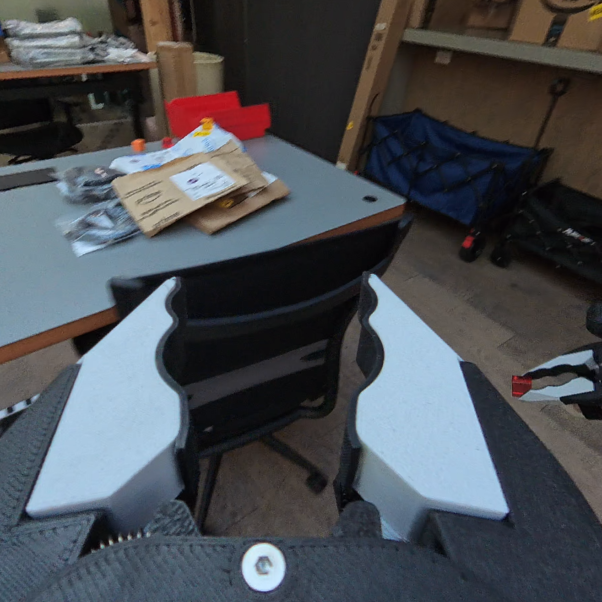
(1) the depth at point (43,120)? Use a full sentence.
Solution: Point (43,120) appears at a camera distance of 2.59 metres.
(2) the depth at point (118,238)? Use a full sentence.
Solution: Point (118,238) appears at a camera distance of 0.72 metres.
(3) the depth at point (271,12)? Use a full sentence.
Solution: Point (271,12) appears at a camera distance of 3.44 metres.
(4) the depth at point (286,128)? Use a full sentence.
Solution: Point (286,128) appears at a camera distance of 3.85 metres.
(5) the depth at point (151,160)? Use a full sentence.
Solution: Point (151,160) appears at a camera distance of 1.00 metres.
